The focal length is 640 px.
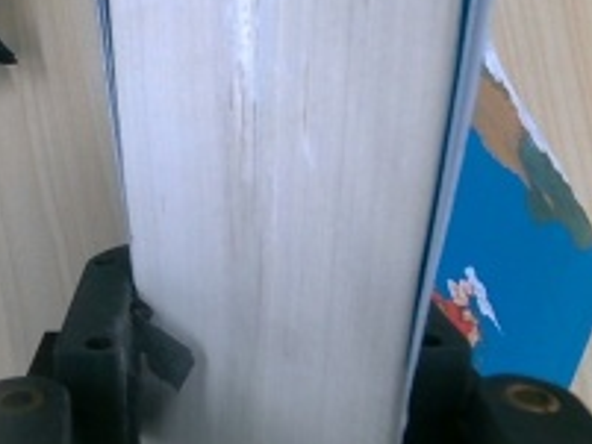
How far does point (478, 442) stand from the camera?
77 mm

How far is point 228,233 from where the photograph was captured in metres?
0.078

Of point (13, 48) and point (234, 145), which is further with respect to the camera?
point (13, 48)

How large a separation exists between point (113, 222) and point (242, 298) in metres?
0.195

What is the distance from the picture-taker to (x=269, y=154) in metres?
0.074

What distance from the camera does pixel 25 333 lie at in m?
0.248

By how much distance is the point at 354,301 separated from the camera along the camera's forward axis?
0.078 m

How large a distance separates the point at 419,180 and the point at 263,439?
0.038m

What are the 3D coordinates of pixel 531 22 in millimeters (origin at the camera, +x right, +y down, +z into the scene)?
(101, -88, 309)

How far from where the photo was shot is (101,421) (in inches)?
2.90

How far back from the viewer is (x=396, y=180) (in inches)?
2.94

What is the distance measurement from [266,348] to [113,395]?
0.020 meters

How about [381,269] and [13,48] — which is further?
[13,48]

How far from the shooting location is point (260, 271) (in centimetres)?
7.8

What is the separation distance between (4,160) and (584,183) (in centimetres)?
25.1

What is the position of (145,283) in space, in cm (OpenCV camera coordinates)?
(-2.0, 0.8, 8.4)

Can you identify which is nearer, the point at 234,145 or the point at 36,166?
the point at 234,145

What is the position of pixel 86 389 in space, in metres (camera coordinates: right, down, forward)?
(-0.025, 0.020, 0.073)

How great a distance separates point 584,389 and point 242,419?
25.3 centimetres

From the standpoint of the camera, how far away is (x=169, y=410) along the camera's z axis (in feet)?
0.281

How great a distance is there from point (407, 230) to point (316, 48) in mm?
23
